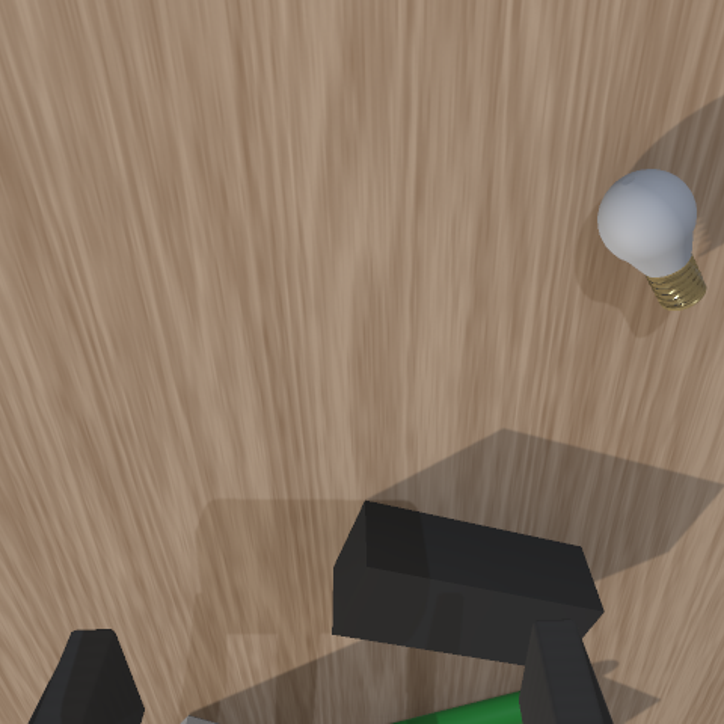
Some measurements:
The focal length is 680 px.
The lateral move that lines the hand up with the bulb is 3 in to the right.
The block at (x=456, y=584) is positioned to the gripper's right.
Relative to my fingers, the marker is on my right.
